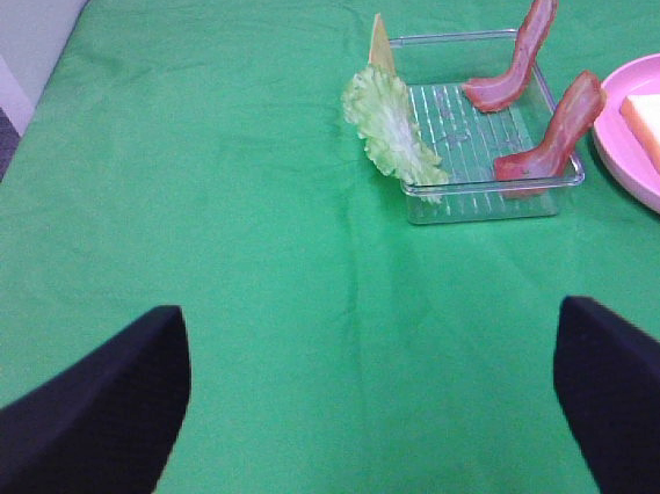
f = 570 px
Determine whether the lettuce at <377, 106> is positioned to the right of the gripper in the frame.
a. Yes
b. No
=> a
left or right of the gripper, the bacon strip at <581, 104>?
a. right
b. left
=> a
What's the forward offset of the bacon strip at <581, 104> from the fingertips along the tool axis?
a. 1145 mm
b. 597 mm
c. 163 mm
d. 312 mm
=> d
